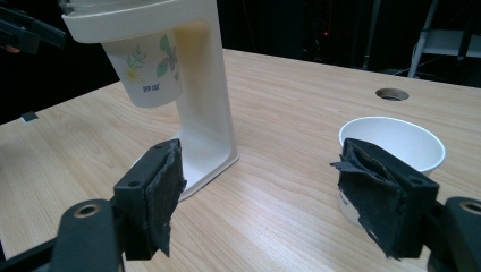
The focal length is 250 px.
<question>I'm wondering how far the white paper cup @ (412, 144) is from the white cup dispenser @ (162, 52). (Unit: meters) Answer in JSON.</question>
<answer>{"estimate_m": 0.231}</answer>
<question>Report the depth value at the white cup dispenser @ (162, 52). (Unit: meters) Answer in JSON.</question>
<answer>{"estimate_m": 0.215}</answer>
